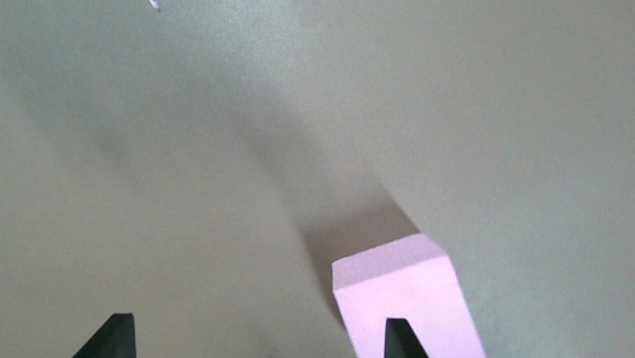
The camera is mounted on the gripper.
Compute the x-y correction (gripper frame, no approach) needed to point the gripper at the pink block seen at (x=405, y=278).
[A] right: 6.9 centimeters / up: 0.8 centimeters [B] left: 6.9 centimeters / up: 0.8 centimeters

A

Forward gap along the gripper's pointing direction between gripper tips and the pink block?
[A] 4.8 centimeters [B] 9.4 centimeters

A

